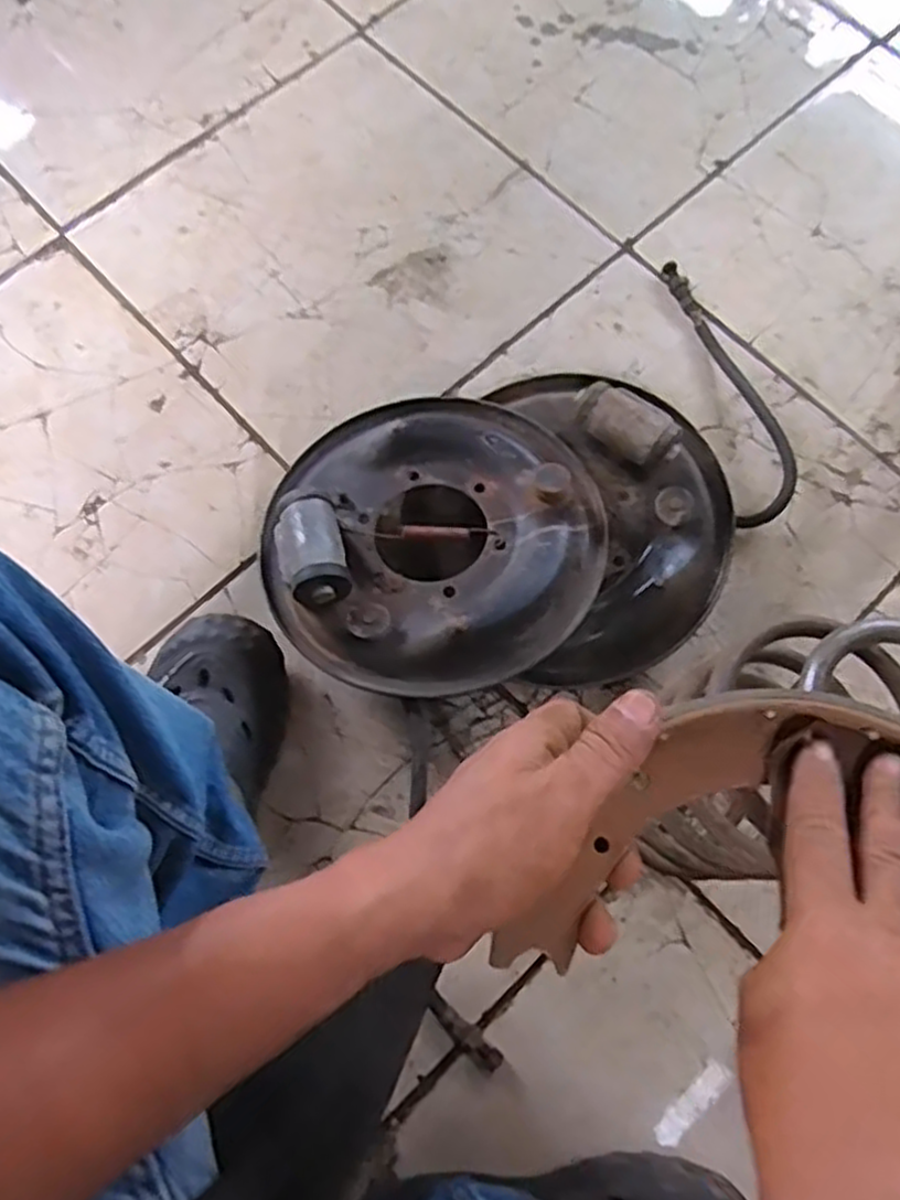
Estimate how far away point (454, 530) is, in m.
0.618
